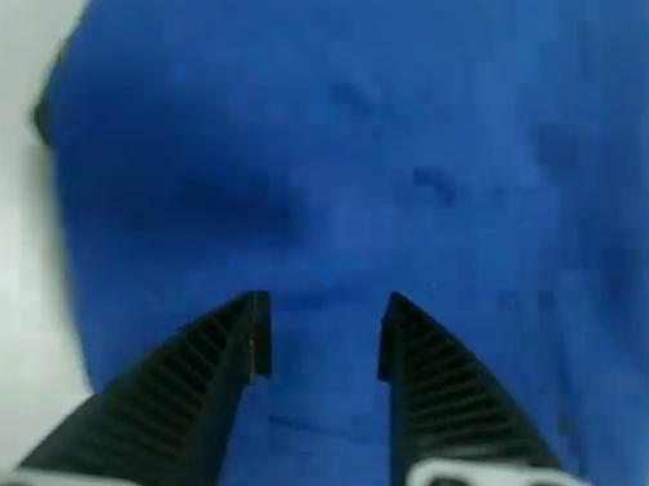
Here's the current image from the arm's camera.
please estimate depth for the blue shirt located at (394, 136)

about 7.3 in

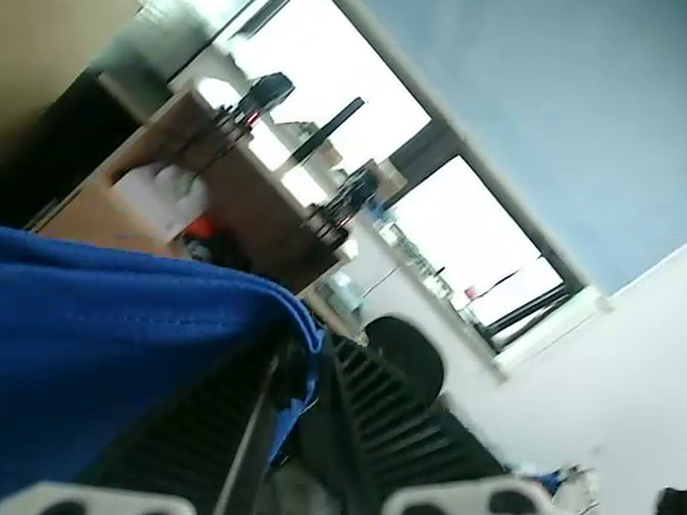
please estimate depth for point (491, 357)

about 106.9 in

